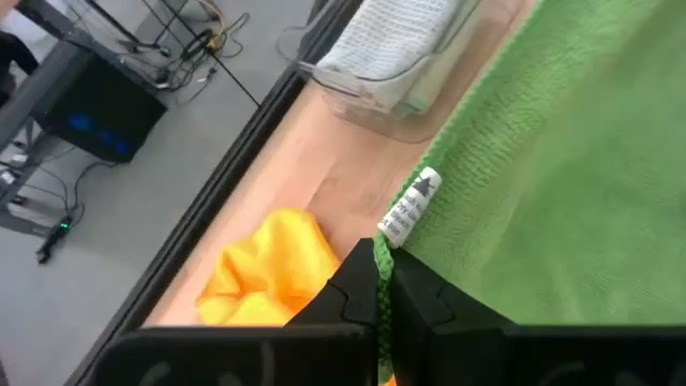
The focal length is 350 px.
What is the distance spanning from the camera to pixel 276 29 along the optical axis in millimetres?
2165

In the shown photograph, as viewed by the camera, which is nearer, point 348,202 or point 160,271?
point 348,202

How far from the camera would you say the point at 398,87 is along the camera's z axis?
1.000 ft

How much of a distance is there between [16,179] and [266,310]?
2.793 metres

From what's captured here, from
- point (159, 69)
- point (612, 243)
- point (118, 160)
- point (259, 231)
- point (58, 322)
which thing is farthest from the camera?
point (159, 69)

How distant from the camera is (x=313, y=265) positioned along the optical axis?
0.319 meters

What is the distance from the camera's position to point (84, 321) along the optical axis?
5.674 ft

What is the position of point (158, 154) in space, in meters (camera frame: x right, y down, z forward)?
(-1.151, -0.252, 2.115)

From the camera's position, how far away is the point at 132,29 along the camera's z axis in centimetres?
294.4

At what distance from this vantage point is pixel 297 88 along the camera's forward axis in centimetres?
46.3

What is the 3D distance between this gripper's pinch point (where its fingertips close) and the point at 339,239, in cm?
23.9

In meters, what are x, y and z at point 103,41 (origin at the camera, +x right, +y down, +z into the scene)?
(-1.945, -1.242, 2.752)

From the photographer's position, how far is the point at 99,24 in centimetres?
269.3

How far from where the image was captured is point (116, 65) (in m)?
2.021

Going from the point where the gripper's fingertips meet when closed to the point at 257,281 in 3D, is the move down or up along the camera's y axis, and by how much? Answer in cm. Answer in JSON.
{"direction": "down", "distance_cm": 6.5}

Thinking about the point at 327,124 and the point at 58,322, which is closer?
the point at 327,124

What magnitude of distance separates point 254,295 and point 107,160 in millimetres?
2390

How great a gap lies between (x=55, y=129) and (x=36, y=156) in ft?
1.873

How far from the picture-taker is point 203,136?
2001mm

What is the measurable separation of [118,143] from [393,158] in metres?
2.336

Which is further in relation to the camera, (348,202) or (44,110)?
(44,110)

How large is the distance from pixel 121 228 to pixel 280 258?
2010 millimetres

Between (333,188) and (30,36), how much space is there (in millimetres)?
3252

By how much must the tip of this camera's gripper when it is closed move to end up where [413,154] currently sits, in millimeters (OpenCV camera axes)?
(58, -61, 244)

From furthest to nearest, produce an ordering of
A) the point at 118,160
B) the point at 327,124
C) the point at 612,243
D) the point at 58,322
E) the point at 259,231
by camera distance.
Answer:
the point at 118,160, the point at 58,322, the point at 327,124, the point at 259,231, the point at 612,243

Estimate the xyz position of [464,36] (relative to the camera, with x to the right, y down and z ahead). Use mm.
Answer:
(118, -158, 343)

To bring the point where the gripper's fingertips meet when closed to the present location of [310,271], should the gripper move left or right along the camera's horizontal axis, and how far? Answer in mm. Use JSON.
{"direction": "left", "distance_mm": 43}
